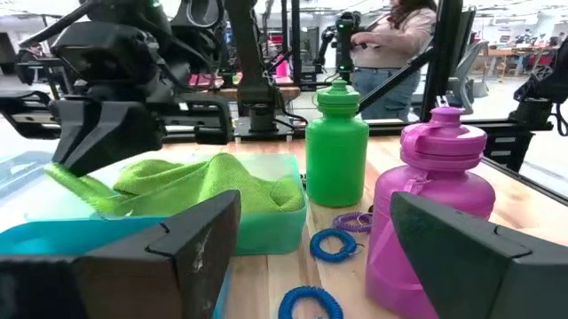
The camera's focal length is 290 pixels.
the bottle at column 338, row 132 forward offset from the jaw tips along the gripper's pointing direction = 0.276 meters.
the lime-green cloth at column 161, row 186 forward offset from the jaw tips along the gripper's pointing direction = 0.252 meters.
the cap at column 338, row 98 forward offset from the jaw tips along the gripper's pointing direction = 0.294 meters.
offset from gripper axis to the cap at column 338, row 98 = Right by 0.058 meters / up by 0.006 meters.
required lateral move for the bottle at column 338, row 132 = Right.
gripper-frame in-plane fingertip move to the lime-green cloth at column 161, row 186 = Left by 0.179 meters / down by 0.104 meters.
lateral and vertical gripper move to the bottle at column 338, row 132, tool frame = Right by 0.058 meters / down by 0.036 meters.
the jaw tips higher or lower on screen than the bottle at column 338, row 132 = Lower.
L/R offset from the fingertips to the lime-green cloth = Left by 0.179 meters.
